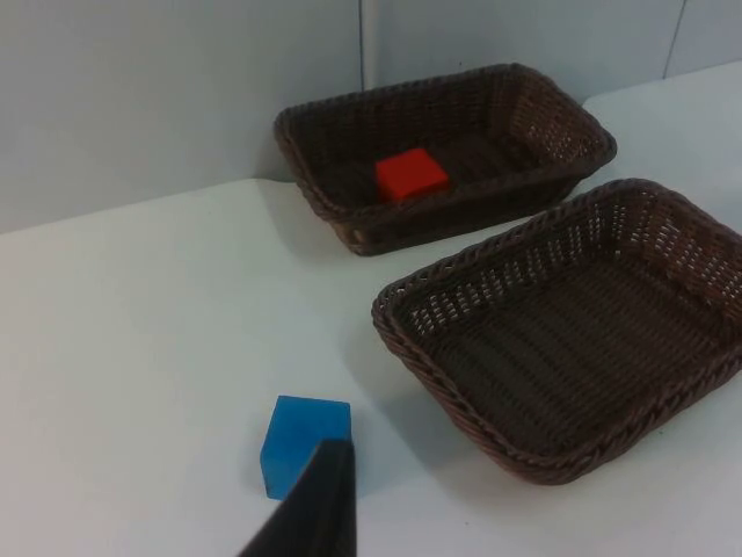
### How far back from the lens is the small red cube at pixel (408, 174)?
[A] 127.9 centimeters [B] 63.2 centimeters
B

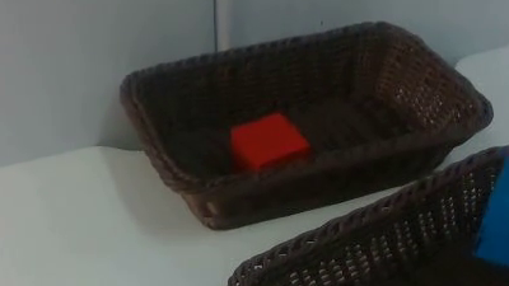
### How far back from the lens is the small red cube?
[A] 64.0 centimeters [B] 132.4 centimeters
A

